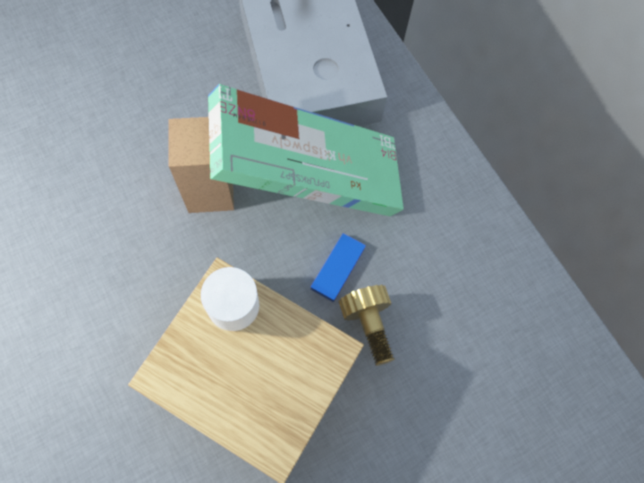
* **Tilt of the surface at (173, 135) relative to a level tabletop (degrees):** 0 degrees
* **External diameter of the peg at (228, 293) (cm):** 4.5 cm
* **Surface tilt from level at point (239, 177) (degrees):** 89 degrees
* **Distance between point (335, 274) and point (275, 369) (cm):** 13.4 cm
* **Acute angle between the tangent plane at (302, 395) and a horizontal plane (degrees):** 0 degrees
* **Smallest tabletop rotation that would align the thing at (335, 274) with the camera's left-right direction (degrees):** 60 degrees
